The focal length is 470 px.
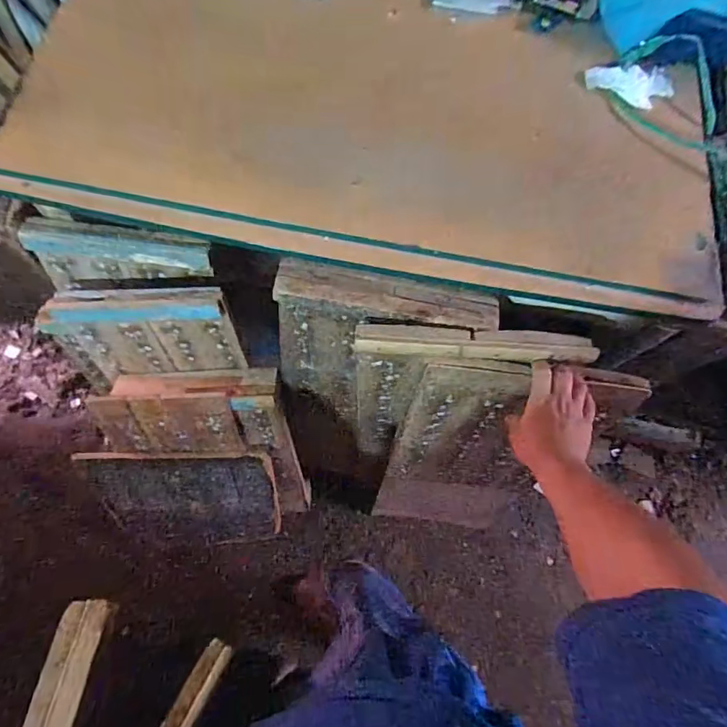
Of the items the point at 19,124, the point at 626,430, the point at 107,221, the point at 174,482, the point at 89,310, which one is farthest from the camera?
the point at 626,430

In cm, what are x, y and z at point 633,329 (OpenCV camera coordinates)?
(39.9, -5.1, 70.1)

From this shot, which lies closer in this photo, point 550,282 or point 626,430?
point 550,282

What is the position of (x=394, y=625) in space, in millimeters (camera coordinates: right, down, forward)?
(35, 301, 541)

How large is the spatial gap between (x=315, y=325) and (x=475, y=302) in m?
0.244

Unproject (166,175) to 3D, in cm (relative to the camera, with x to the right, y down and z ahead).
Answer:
(-28.5, -27.0, 66.6)

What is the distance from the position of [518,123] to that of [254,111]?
38.2 cm

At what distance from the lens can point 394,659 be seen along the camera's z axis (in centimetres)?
45.7

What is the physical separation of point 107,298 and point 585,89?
82.9cm

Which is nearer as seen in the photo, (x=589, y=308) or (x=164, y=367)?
(x=589, y=308)

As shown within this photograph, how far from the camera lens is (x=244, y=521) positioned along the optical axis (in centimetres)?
113.1

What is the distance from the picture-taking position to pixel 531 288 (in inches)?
27.00

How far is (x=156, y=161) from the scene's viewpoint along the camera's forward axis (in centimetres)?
66.0

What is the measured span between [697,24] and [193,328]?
37.00 inches

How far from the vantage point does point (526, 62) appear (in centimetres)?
72.7

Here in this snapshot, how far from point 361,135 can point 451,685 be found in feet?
2.190

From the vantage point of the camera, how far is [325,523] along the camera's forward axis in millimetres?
1273

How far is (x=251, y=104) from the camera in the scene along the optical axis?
0.662 metres

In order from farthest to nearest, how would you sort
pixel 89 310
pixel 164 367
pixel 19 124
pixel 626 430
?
pixel 626 430 > pixel 164 367 > pixel 89 310 > pixel 19 124

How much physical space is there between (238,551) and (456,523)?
1.882 feet

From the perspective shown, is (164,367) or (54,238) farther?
(164,367)

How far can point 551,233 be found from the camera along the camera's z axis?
660 mm

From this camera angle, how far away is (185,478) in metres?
1.025
